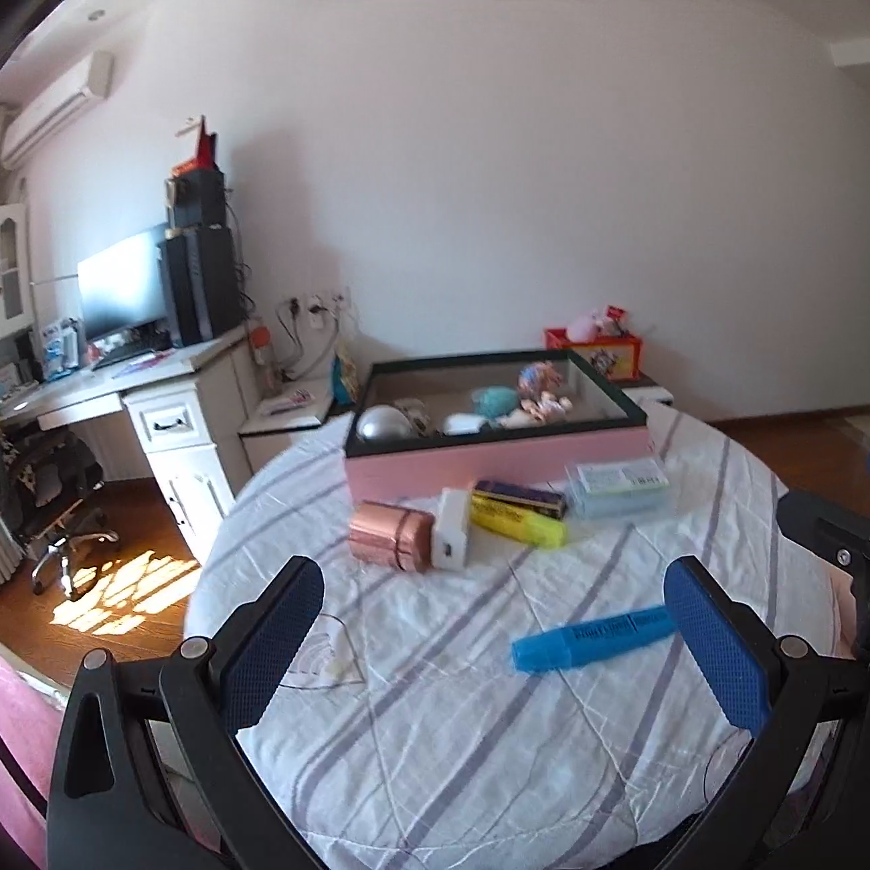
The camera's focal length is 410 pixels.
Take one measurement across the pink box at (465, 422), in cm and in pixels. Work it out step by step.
Physical size ≈ 28.4 cm
Edge pixels: (348, 436), (634, 403)
Size in the image = √((634 − 348)² + (436 − 403)²) = 288 px
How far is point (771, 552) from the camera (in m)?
0.27
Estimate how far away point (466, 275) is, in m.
1.44
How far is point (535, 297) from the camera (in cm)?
151.4
